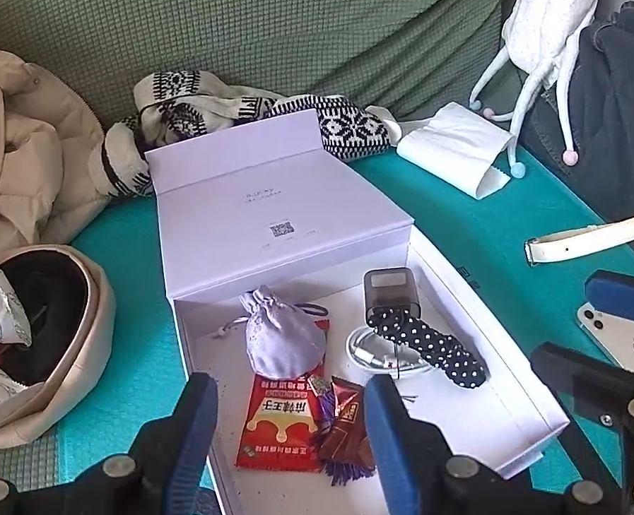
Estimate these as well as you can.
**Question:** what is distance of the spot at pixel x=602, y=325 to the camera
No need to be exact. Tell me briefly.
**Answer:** The camera sees the spot at pixel x=602, y=325 at a depth of 35 centimetres.

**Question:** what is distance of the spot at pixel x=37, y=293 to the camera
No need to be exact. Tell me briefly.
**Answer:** The camera sees the spot at pixel x=37, y=293 at a depth of 36 centimetres.

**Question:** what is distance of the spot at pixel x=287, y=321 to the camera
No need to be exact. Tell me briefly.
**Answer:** The camera sees the spot at pixel x=287, y=321 at a depth of 33 centimetres.

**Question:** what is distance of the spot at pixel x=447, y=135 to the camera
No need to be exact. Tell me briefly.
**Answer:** The camera sees the spot at pixel x=447, y=135 at a depth of 56 centimetres.

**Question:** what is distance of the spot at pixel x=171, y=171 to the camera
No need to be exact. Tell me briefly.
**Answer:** The camera sees the spot at pixel x=171, y=171 at a depth of 51 centimetres.

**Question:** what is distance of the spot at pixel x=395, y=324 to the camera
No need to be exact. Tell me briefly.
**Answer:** The camera sees the spot at pixel x=395, y=324 at a depth of 32 centimetres.

